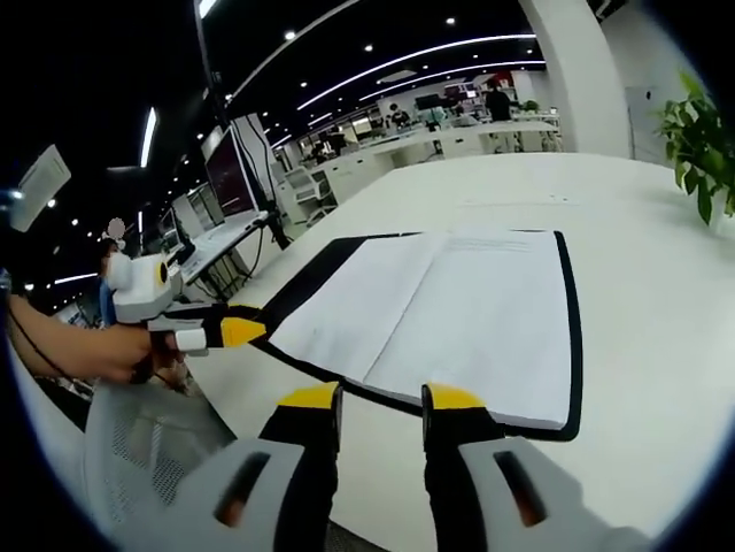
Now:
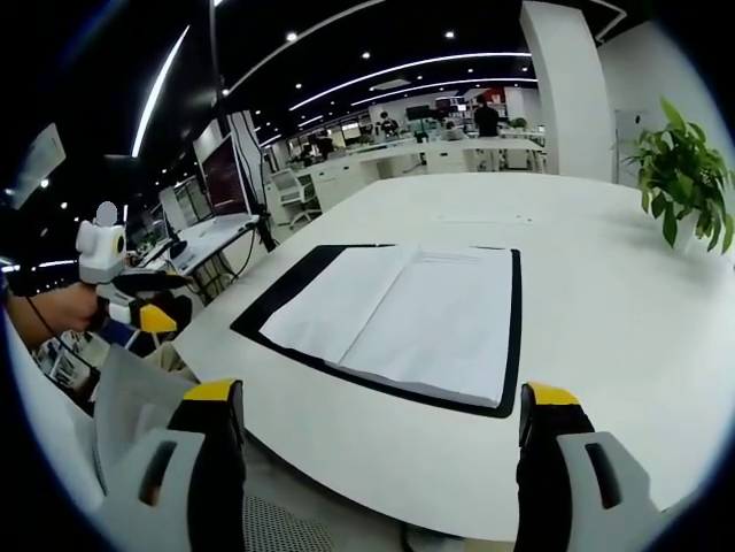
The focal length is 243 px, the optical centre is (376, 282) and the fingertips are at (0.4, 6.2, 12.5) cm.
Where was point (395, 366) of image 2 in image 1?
[437, 381]
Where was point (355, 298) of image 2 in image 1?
[380, 297]
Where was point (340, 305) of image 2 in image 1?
[362, 306]
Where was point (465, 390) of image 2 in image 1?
[527, 412]
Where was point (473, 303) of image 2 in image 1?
[524, 296]
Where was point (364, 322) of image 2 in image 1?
[393, 326]
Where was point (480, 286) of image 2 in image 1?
[528, 276]
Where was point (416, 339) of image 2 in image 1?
[460, 346]
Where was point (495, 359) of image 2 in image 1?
[559, 368]
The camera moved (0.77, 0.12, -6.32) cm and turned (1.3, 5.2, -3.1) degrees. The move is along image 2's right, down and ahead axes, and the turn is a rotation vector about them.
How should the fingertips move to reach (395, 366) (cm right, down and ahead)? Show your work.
Same point in image 1: (437, 381)
Lens distortion: too large to triangulate
Depth ≈ 25.4 cm
Right of the camera ≈ 2.1 cm
Down from the camera ≈ 9.2 cm
Offset = (right, down, depth) - fingertips = (2.1, 9.2, 25.4) - (0.4, 6.2, 12.5) = (1.7, 3.0, 12.9) cm
Between the fingers? no
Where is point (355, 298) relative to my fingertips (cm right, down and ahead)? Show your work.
Same point in image 1: (380, 297)
Lens distortion: small
With the camera's turn undone = (380, 297) rotated by (-1.3, -5.2, 3.1) degrees = (357, 302)
Disparity in y = 302 - 298 = 4 px, too small to triangulate
Depth ≈ 38.5 cm
Right of the camera = (x - centre x) × depth / focal length = (355 - 376) × 38.5 / 243 = -3.3 cm
Down from the camera = (y - centre y) × depth / focal length = (298 - 282) × 38.5 / 243 = 2.5 cm
Offset = (right, down, depth) - fingertips = (-3.3, 2.5, 38.5) - (0.4, 6.2, 12.5) = (-3.7, -3.7, 26.0) cm
Between the fingers? no
